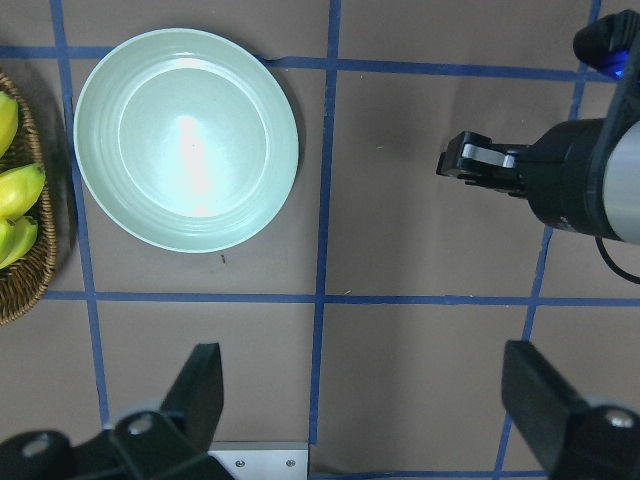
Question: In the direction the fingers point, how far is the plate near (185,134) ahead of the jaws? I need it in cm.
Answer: 29.0 cm

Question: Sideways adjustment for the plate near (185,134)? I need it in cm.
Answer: 14.9 cm to the left

